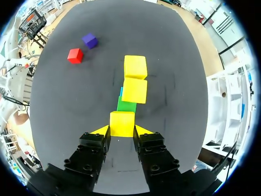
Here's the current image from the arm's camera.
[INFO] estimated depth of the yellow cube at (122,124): 95 millimetres
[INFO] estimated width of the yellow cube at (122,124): 28 millimetres
